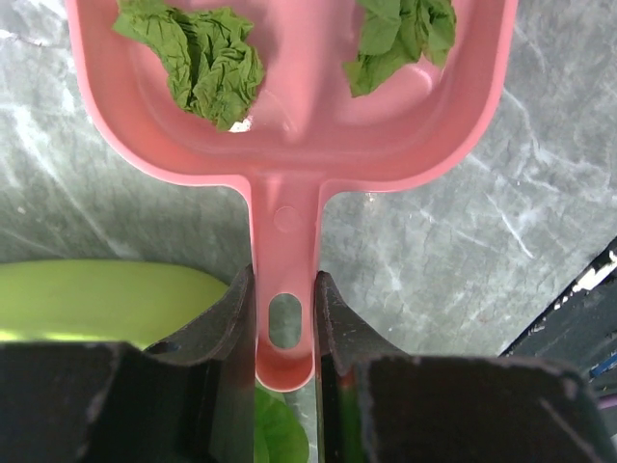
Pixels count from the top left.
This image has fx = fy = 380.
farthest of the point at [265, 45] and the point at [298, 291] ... The point at [265, 45]
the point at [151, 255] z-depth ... 23 centimetres
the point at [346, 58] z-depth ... 15 centimetres
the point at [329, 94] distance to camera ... 15 centimetres
